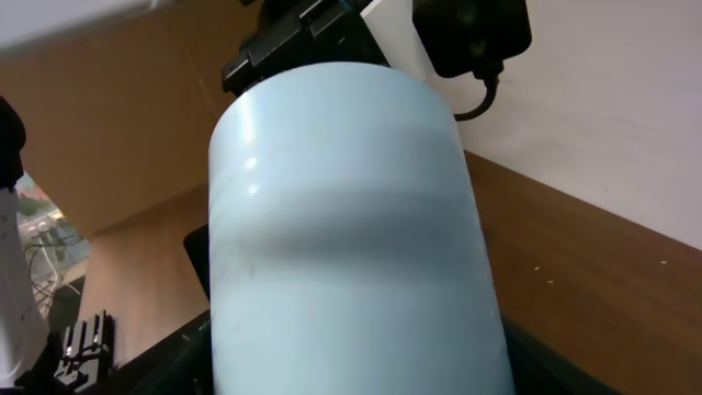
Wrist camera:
Find the gripper displacement, left-right and up-down in the camera view, that aligns it with the cup. Report lengths in cm.
0.1 centimeters right, then 3.5 centimeters up
